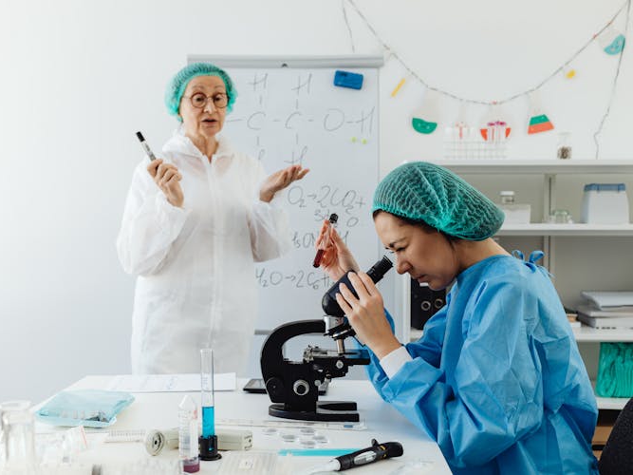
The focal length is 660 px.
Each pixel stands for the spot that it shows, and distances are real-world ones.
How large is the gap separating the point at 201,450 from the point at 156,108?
7.42 feet

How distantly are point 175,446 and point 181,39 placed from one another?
2364 millimetres

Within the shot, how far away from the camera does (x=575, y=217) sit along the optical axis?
10.2 feet

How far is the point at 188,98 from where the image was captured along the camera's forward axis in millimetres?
2323

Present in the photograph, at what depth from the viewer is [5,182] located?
10.5 ft

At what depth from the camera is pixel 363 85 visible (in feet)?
9.53

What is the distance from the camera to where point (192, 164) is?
233 cm

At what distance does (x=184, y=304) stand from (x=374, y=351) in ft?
3.41

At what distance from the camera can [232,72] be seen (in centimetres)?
290

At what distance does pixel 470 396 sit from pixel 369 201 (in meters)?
1.74

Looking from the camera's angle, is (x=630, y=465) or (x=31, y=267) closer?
(x=630, y=465)

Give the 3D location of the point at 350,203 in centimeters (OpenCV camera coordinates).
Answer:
(15, -15, 290)

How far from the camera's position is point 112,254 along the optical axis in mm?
3186

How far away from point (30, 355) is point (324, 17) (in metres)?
2.17

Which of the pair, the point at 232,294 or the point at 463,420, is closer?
the point at 463,420

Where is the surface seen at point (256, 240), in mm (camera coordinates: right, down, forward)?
(-212, 12, 2345)

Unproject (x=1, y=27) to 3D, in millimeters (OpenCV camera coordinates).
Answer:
(-1508, -1006, 3168)

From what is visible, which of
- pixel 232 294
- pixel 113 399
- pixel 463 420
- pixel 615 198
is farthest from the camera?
pixel 615 198

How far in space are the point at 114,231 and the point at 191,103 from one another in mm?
1112

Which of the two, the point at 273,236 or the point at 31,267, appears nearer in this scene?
the point at 273,236

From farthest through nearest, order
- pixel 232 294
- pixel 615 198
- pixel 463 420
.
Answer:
1. pixel 615 198
2. pixel 232 294
3. pixel 463 420

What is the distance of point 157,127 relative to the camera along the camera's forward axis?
3.14m

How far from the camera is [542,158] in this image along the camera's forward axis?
3.10 m
